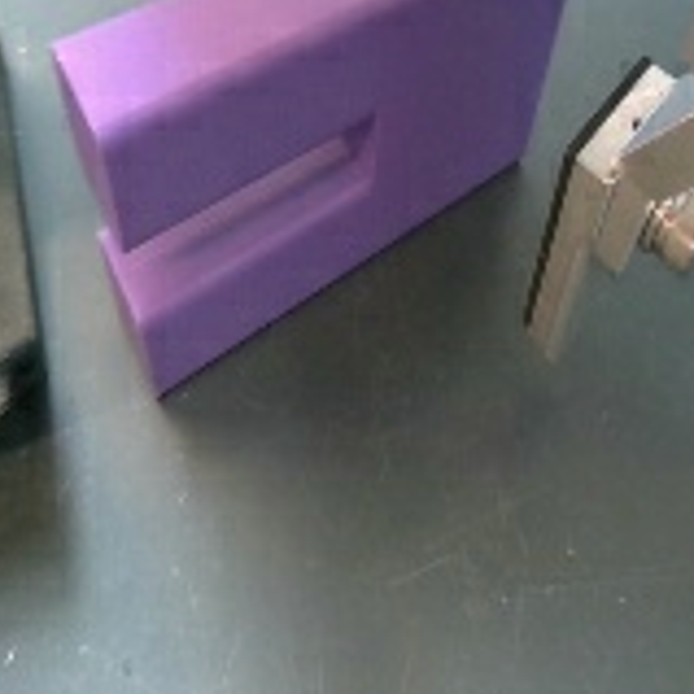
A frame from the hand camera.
Can you tell how far pixel (285,198) is from the camera?
The estimated depth of pixel (285,198) from the camera is 13.3 centimetres.
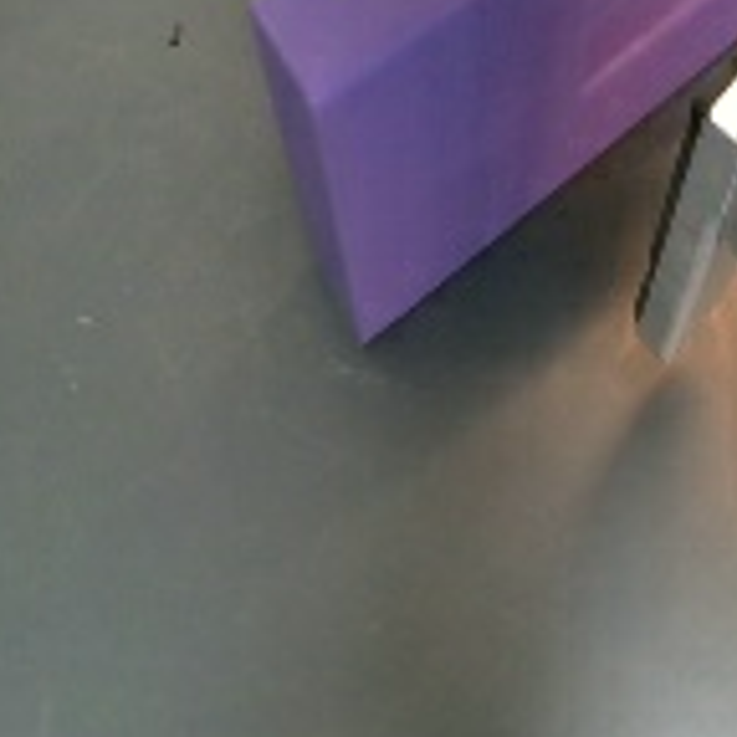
Can you tell how far pixel (483,171) is from the camera?
The estimated depth of pixel (483,171) from the camera is 13.8 centimetres.
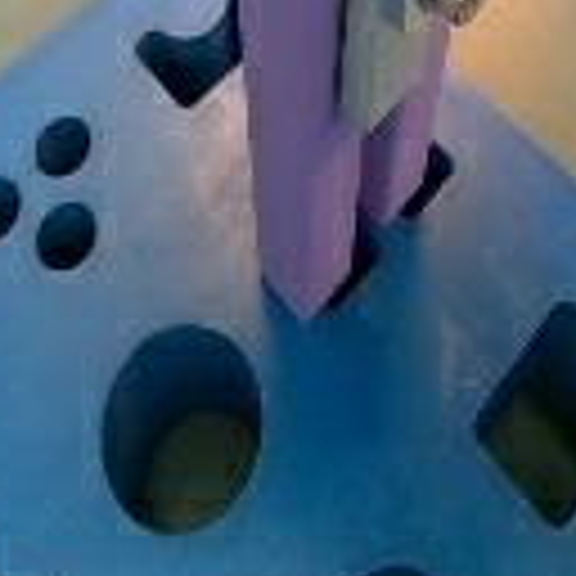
Can you tell how far pixel (551,209) is from the camera?
The estimated depth of pixel (551,209) from the camera is 20.8 centimetres.
